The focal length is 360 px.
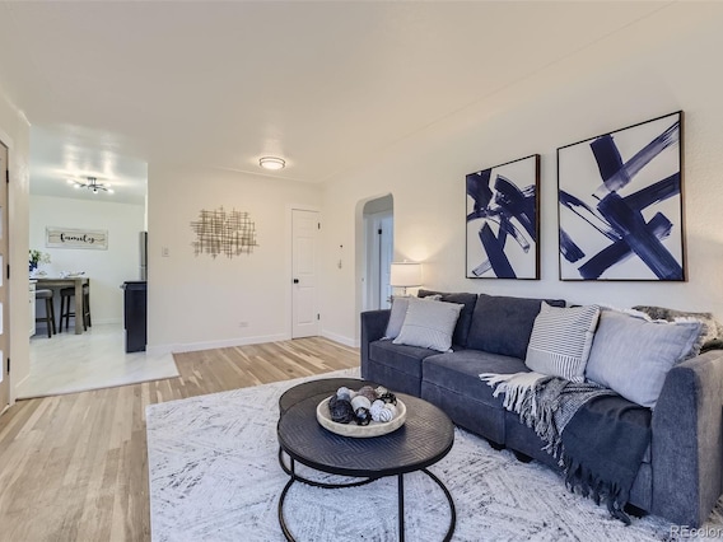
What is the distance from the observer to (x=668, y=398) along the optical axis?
4.91 feet

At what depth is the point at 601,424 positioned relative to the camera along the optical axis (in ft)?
5.41

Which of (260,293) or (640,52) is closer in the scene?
(640,52)

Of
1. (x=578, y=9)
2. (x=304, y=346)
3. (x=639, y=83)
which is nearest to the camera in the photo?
(x=578, y=9)

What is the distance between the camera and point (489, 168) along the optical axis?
10.5 feet

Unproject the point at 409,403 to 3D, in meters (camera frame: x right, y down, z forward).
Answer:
(0.23, 0.65, 1.77)

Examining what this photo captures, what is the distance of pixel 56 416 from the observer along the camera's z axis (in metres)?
2.55

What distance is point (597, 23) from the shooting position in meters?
2.08

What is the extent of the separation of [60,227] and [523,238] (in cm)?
743

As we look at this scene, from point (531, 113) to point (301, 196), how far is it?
3.47 m

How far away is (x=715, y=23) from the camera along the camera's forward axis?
202cm

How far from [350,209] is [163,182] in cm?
245

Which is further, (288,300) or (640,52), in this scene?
(288,300)

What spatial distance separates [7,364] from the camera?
269cm

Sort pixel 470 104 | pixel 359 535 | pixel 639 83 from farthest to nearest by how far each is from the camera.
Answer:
pixel 470 104
pixel 639 83
pixel 359 535

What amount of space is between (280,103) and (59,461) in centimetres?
282

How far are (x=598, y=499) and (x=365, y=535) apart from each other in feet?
3.47

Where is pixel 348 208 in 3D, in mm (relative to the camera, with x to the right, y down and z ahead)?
(-199, -886, 5066)

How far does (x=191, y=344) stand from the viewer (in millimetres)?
4701

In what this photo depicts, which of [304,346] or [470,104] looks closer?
[470,104]

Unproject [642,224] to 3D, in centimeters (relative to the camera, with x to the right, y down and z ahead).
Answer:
(169, -28, 226)

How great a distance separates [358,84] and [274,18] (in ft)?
2.76

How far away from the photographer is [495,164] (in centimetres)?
317
